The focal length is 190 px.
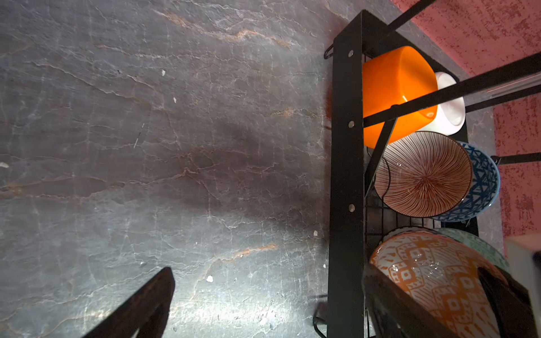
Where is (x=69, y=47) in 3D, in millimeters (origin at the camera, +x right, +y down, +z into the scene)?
(-180, -102, 172)

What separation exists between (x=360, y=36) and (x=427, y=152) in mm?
188

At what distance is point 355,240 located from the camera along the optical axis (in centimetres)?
20.4

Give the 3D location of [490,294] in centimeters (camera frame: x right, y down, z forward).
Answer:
(20.3, 10.8, 17.3)

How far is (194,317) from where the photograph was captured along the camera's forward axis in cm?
18.7

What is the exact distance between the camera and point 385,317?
81mm

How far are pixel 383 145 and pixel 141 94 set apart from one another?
9.96 inches

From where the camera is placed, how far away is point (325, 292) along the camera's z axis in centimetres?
25.4

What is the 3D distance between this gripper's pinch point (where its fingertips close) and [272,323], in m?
0.170

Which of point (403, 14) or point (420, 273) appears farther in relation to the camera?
point (420, 273)

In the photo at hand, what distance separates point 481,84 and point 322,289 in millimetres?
252

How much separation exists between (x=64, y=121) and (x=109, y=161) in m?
0.046

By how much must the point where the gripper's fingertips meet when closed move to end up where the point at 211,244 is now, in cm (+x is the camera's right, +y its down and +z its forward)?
(-6.1, 2.6, 10.6)

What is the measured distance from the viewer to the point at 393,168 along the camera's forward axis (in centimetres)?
31.0

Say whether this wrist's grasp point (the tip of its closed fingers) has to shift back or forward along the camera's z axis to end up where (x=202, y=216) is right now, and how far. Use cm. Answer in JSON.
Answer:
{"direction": "forward", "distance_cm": 10.6}

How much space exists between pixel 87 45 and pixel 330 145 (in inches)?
11.74

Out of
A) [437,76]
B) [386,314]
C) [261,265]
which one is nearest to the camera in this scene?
[386,314]

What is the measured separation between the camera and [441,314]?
0.715ft

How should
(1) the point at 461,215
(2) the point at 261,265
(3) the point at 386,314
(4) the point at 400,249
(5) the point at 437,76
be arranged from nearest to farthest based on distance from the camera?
(3) the point at 386,314
(2) the point at 261,265
(4) the point at 400,249
(1) the point at 461,215
(5) the point at 437,76

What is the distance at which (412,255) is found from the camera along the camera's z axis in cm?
24.1

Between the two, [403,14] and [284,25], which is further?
[284,25]

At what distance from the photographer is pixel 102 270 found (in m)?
0.162

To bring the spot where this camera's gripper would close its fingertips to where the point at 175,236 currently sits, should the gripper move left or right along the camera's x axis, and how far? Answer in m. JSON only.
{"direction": "left", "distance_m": 0.092}

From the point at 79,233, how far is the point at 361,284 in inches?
10.20

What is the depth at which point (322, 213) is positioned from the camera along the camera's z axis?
26.9 cm

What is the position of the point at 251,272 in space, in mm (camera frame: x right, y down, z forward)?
(-19, 111, 215)
